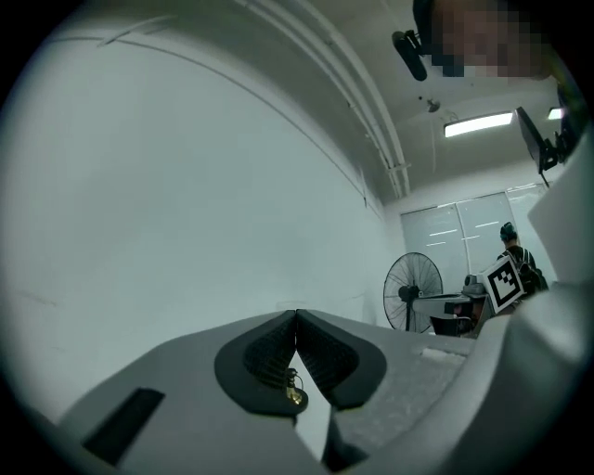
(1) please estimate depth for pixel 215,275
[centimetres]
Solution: Looks like 39.0 centimetres.
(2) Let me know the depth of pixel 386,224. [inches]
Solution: I'd estimate 98.3 inches.
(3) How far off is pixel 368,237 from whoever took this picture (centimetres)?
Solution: Pixel 368,237 sits about 150.5 centimetres away.
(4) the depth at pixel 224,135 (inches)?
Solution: The depth is 18.7 inches.
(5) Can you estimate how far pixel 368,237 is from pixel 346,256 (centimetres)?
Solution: I'd say 67.8 centimetres.
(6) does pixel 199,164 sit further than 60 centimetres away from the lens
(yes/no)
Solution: no
